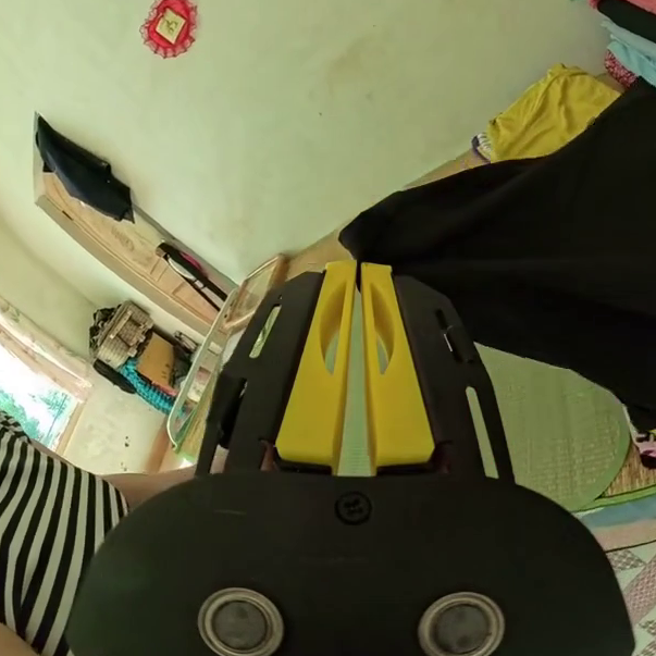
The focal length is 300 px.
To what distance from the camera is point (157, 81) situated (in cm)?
93.8

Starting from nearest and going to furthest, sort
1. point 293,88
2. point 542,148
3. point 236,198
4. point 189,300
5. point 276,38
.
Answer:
point 542,148 → point 276,38 → point 293,88 → point 236,198 → point 189,300

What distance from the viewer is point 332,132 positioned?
3.399 ft

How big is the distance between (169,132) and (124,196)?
2.048 ft

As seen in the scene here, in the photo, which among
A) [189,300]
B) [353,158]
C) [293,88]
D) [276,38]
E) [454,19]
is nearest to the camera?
[454,19]

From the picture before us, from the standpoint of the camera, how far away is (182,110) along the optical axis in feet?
3.46

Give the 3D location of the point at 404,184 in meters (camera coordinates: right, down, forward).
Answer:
(0.319, -0.599, 1.165)

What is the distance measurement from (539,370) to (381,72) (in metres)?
1.02

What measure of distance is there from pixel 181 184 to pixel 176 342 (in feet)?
7.89

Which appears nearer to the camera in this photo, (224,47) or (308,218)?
(224,47)

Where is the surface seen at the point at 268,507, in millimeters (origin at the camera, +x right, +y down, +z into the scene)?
(-11, 33, 52)

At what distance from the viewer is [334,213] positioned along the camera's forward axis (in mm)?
1396

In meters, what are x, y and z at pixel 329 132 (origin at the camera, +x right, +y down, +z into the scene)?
(-0.008, -0.761, 1.039)

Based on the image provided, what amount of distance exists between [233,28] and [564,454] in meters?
1.49

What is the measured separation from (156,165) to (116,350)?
7.111 ft

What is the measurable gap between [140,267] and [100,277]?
80.6 cm

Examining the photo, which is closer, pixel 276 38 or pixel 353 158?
pixel 276 38

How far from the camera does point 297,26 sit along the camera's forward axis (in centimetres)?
70.0

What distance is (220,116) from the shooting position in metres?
1.06

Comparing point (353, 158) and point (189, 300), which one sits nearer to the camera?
point (353, 158)

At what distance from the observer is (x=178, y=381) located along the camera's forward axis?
3.28 m

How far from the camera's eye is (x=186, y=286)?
7.826 feet

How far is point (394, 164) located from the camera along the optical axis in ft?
3.60
